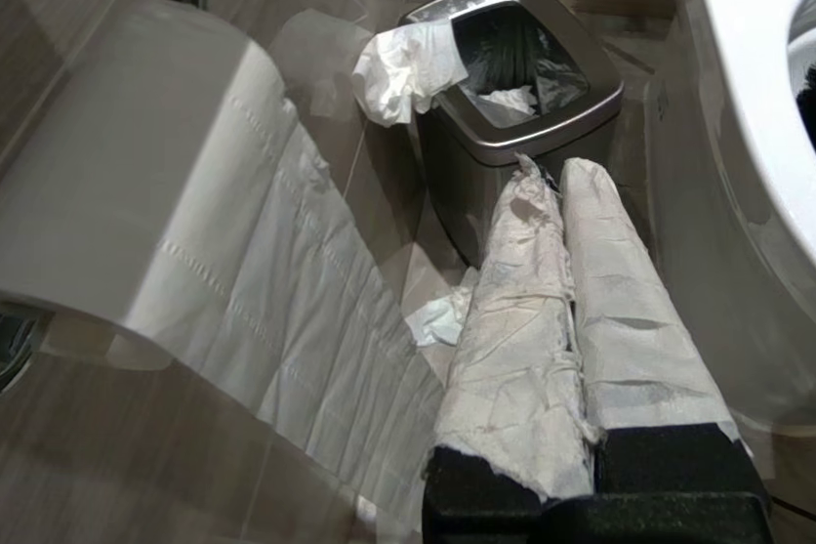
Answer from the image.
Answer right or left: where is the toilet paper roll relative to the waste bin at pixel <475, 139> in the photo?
left

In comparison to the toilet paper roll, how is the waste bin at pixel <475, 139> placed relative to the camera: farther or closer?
farther

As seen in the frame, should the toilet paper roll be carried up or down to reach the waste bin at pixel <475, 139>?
up

